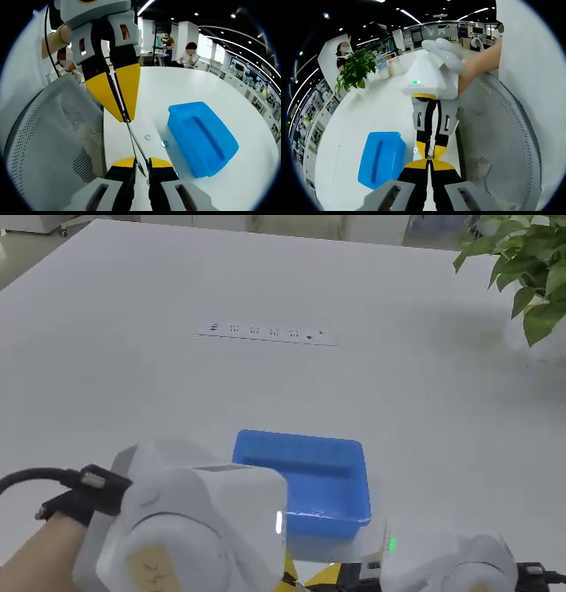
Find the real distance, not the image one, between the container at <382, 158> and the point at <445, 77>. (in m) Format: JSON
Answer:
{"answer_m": 0.282}
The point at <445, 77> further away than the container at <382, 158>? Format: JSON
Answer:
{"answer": false}
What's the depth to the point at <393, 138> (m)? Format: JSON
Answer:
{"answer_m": 0.249}
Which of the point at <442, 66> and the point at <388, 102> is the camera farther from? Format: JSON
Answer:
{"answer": "point at <388, 102>"}
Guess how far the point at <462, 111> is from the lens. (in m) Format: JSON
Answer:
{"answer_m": 0.301}
